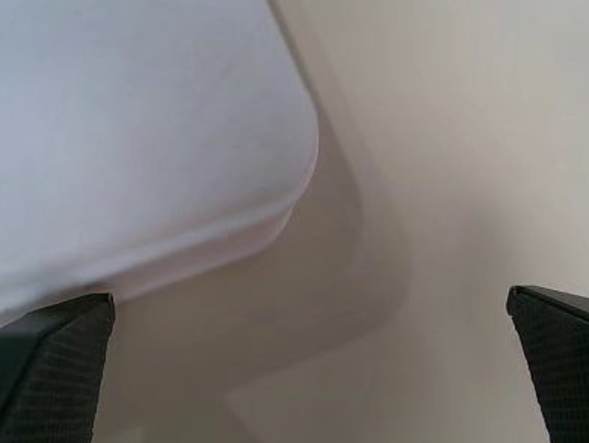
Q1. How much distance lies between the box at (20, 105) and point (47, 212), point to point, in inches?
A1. 0.7 inches.

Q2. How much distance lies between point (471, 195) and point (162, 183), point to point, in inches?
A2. 3.0 inches.

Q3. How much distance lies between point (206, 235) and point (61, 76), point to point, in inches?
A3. 1.3 inches.

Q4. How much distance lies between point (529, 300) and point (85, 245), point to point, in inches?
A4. 2.7 inches.

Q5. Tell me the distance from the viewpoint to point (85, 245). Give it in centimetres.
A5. 8.3 centimetres.

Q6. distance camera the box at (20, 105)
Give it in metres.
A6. 0.087 metres.

